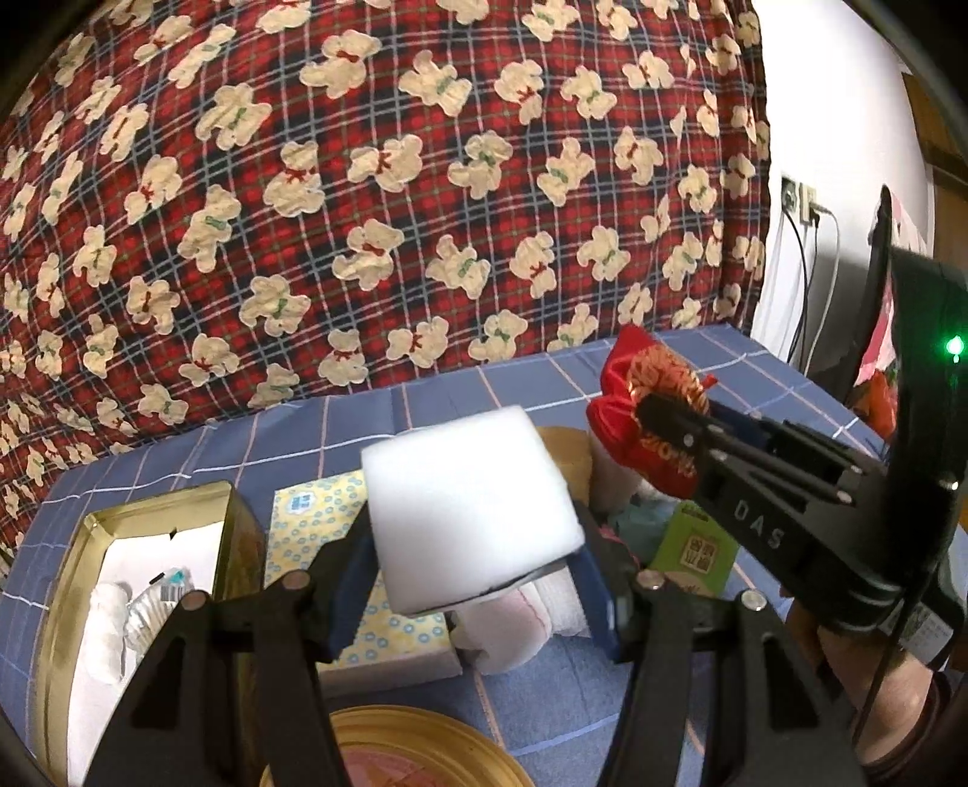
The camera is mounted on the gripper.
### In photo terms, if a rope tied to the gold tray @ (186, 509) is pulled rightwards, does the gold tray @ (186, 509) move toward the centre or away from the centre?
toward the centre

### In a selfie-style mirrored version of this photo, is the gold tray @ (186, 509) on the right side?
yes

